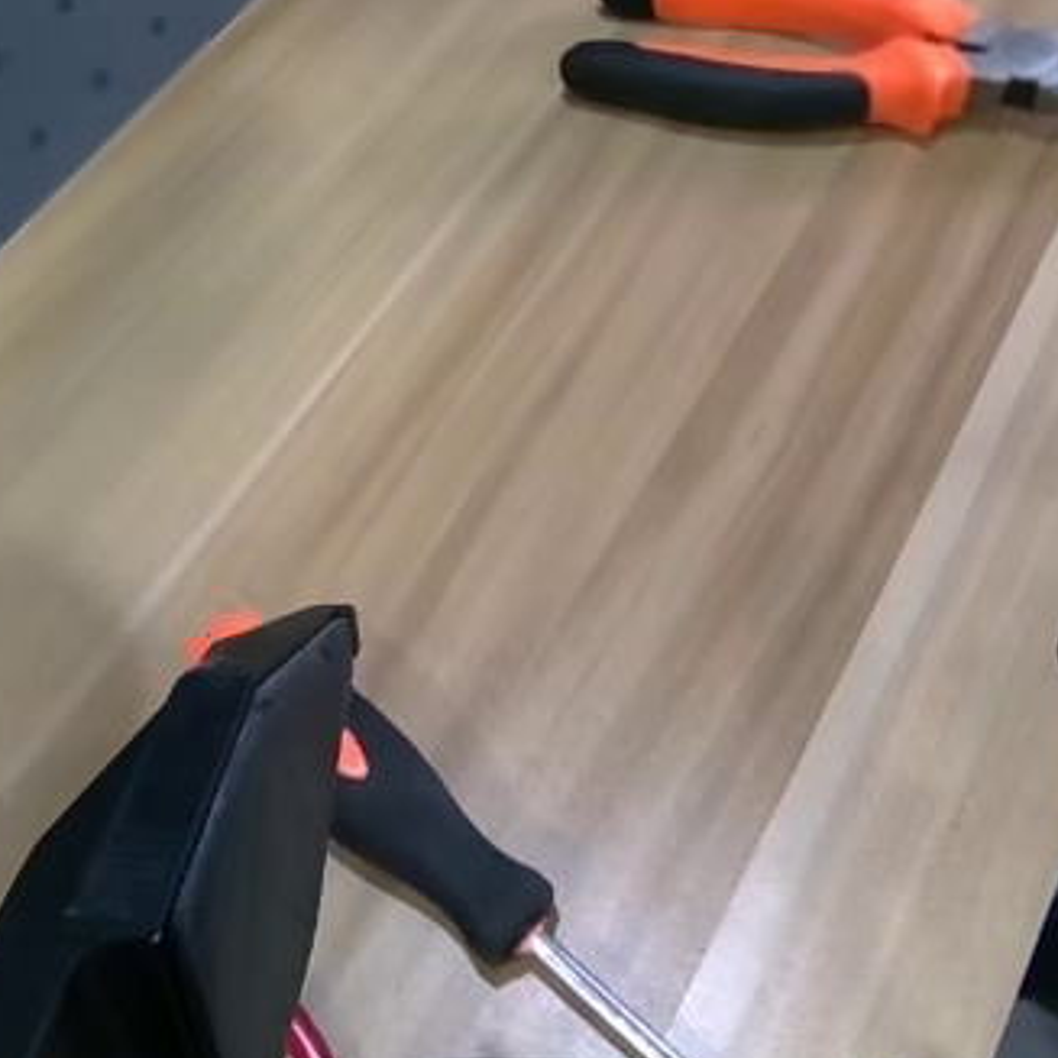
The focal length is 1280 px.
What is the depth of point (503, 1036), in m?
0.23
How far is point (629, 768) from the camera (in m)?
0.25
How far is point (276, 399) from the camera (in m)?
0.29
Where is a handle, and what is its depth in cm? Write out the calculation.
Position in the image: (406, 826)
Edges: (384, 871), (456, 801)
Size in pixels = sqrt((456 - 384)**2 + (871 - 801)**2) = 100 px
Physical size ~ 1.8 cm
Distance = focal length * physical size / size in pixels = 1280 * 1.8 / 100 = 23.0 cm
